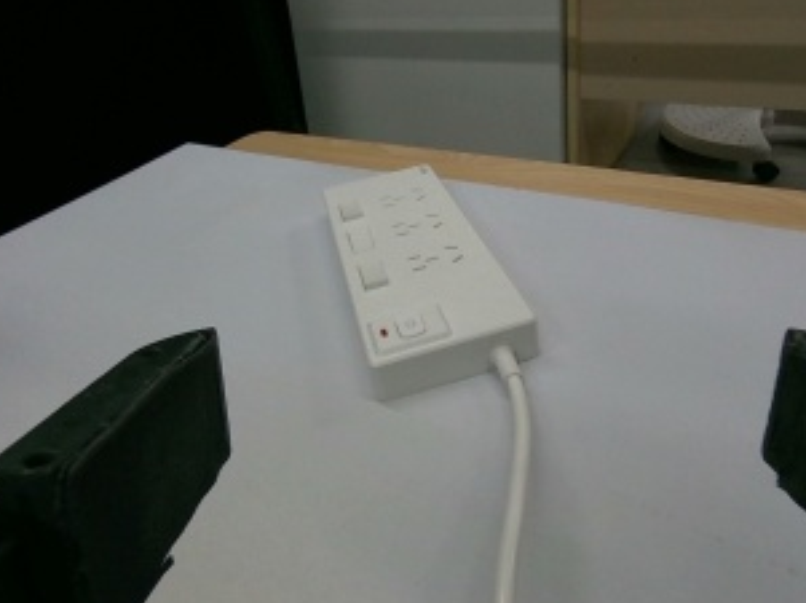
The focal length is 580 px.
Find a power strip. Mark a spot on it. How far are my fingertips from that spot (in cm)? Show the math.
Where the fingertips would meet: pixel (486, 344), depth ≈ 11.2 cm
Power strip: pixel (443, 309), depth ≈ 30.2 cm
Forward = object depth - fingertip depth = 30.2 - 11.2 = 19.0 cm
Right of the fingertips ≈ -0.8 cm
Down from the fingertips ≈ -0.7 cm
Distance = sqrt(forward^2 + right^2 + down^2) = sqrt(19.0^2 + (-0.8)^2 + (-0.7)^2) = 19.0 cm
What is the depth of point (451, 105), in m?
1.631
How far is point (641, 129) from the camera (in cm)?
202.0
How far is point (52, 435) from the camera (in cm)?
6.4
